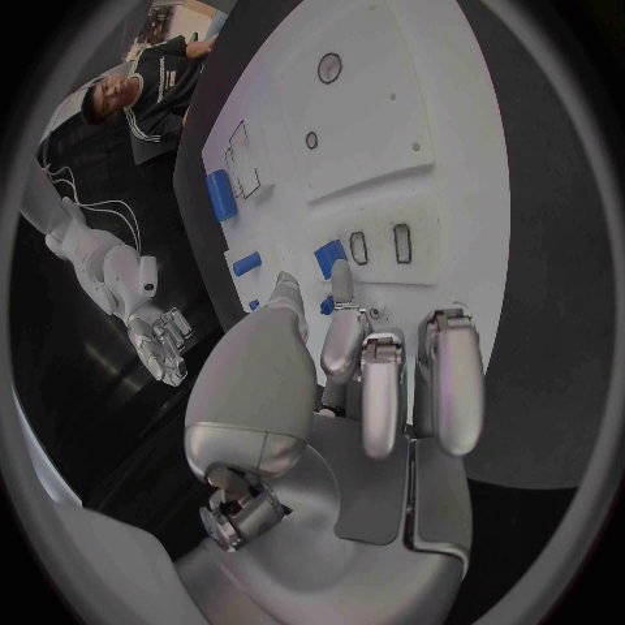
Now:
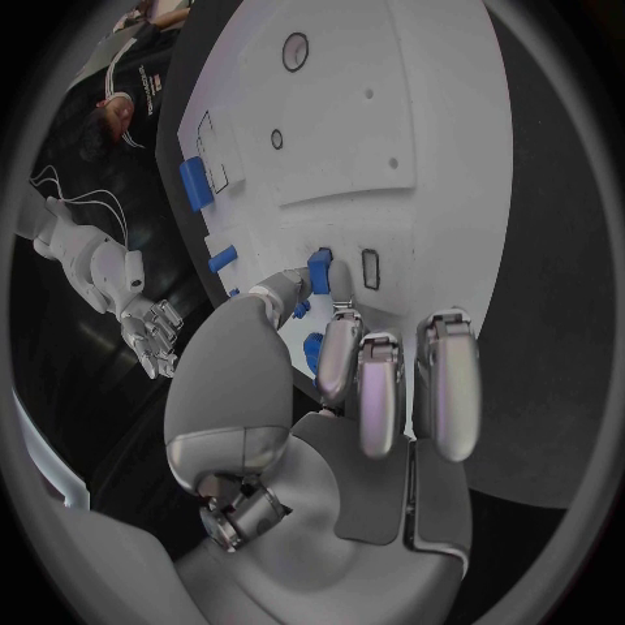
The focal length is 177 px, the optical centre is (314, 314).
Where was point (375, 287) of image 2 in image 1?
[407, 260]
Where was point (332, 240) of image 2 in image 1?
[365, 222]
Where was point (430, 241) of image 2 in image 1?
[451, 209]
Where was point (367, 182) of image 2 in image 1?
[396, 165]
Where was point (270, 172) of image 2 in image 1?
[302, 170]
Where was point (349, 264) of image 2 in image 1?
[382, 243]
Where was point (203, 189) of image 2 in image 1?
[228, 200]
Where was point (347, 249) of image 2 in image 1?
[379, 228]
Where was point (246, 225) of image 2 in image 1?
[272, 230]
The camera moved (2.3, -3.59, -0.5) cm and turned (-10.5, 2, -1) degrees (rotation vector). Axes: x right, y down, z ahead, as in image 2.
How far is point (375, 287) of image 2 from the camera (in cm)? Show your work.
In image 1: (407, 260)
Lens distortion: too large to triangulate
Depth by eye ≈ 11.6 cm
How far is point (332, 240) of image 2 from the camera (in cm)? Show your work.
In image 1: (365, 222)
Lens distortion: too large to triangulate
Depth by eye ≈ 11.9 cm
